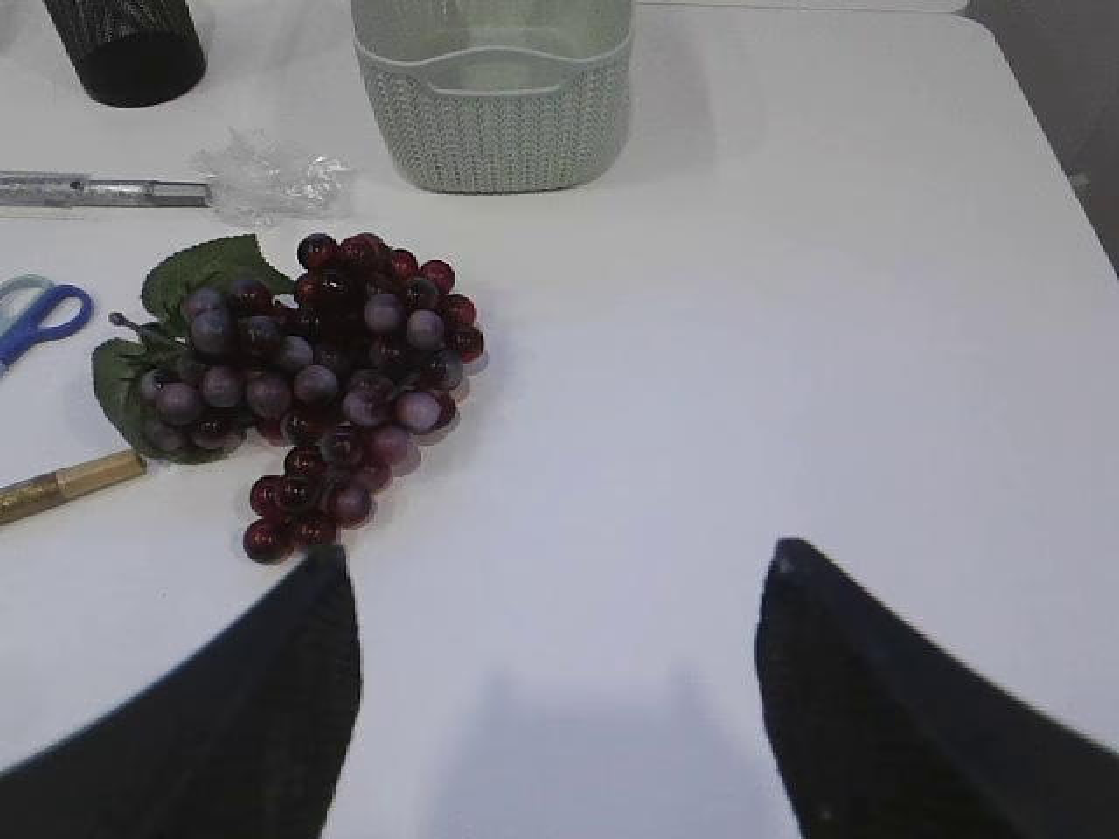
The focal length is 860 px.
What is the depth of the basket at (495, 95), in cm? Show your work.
True span ≈ 14.0 cm
Edge pixels: (369, 97), (628, 97)
Apparent span = 628 − 369 = 259 px
Depth = focal length × true span ÷ apparent span = 860 × 14.0 ÷ 259 = 46.5 cm
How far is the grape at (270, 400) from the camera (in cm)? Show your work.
True span ≈ 1.9 cm
Edge pixels: (258, 377), (279, 417)
Apparent span = √((279 − 258)² + (417 − 377)²) = 45 px
Depth = focal length × true span ÷ apparent span = 860 × 1.9 ÷ 45 = 36.3 cm
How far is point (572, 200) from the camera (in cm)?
51.0
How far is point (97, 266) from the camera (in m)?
0.469
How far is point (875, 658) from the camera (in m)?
0.086
